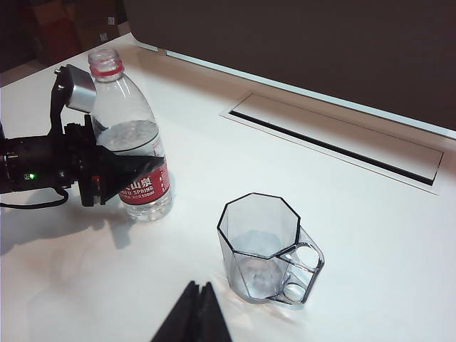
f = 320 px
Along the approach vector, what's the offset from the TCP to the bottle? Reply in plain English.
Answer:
The remaining forward travel before the fingers are even with the bottle is 26.5 centimetres.
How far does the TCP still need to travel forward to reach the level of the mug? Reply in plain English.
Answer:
For the fingertips to be even with the mug, the arm must advance 14.5 centimetres.
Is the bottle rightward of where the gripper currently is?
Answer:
nope
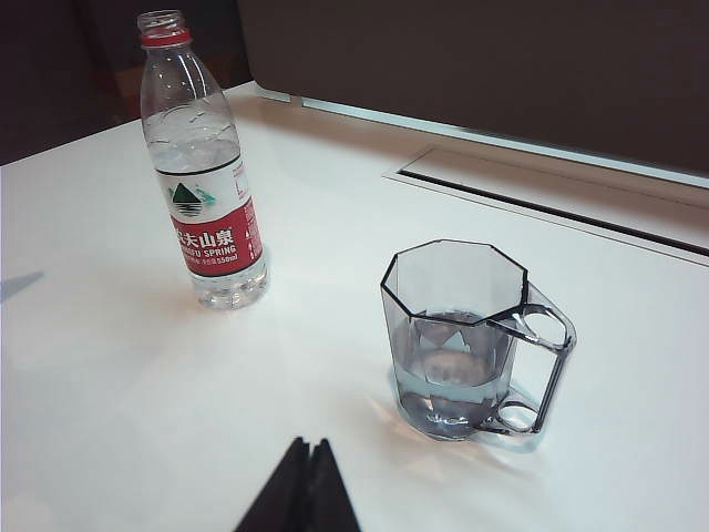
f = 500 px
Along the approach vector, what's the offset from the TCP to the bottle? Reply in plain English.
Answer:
The remaining forward travel before the fingers are even with the bottle is 27.9 centimetres.
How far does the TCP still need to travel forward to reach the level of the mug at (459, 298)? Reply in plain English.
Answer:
For the fingertips to be even with the mug, the arm must advance 20.8 centimetres.
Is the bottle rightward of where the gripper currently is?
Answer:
nope
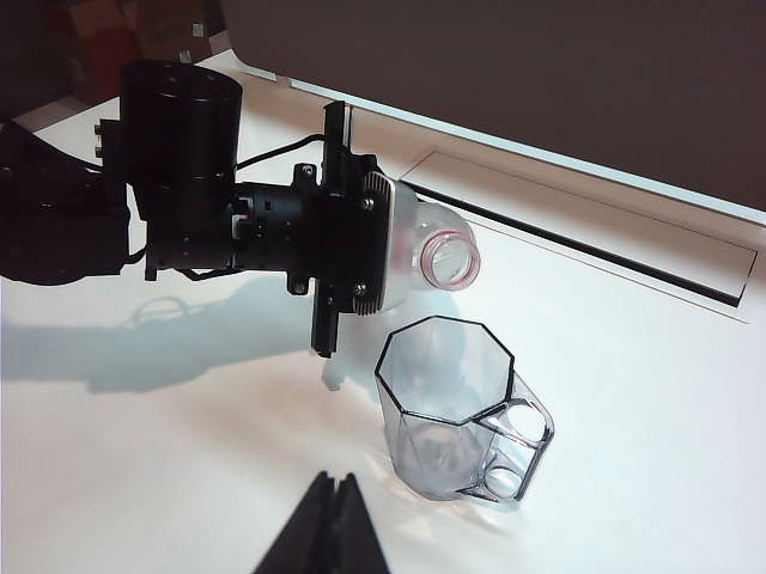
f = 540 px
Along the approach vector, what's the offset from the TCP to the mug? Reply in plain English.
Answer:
The remaining forward travel before the fingers are even with the mug is 14.9 centimetres.
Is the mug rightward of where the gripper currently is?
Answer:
yep
